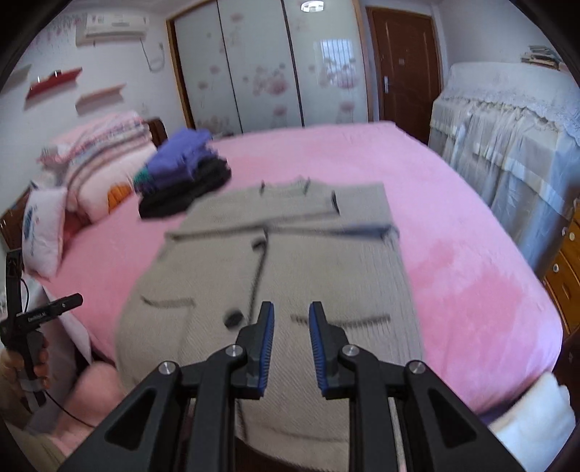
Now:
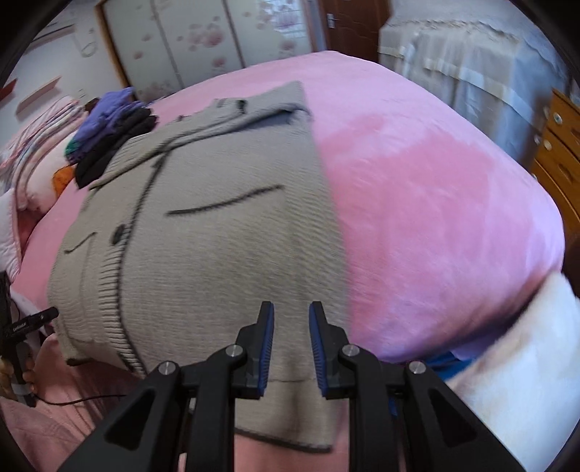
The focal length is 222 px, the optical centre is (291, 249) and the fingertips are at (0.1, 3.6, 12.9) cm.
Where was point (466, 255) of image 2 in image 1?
[489, 369]
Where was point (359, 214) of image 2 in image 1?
[434, 345]
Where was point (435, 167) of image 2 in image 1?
[483, 305]
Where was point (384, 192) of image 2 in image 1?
[450, 328]
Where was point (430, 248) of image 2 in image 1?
[469, 366]
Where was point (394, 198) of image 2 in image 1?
[456, 332]
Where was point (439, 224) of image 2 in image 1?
[478, 351]
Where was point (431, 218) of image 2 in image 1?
[474, 347]
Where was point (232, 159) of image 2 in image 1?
[342, 274]
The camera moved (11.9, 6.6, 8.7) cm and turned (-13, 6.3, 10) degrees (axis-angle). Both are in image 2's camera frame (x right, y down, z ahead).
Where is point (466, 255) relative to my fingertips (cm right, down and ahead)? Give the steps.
In image 1: (489, 369)
Lens distortion: too large to triangulate
Estimated depth ≈ 14.0 cm
Right of the camera ≈ 14.4 cm
Down from the camera ≈ 0.5 cm
Offset = (right, down, depth) − fingertips = (14.4, 0.5, 14.0) − (0.1, 3.6, 12.9) = (14.3, -3.1, 1.1) cm
Would the fingertips close on that exact spot? no
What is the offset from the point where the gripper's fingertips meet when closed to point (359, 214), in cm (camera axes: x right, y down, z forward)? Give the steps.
In image 1: (434, 345)
Lens distortion: too large to triangulate
Estimated depth ≈ 17.9 cm
Right of the camera ≈ 5.7 cm
Down from the camera ≈ -2.9 cm
Offset = (right, down, depth) − fingertips = (5.7, -2.9, 17.9) − (0.1, 3.6, 12.9) = (5.6, -6.5, 5.0) cm
Would the fingertips close on that exact spot? no
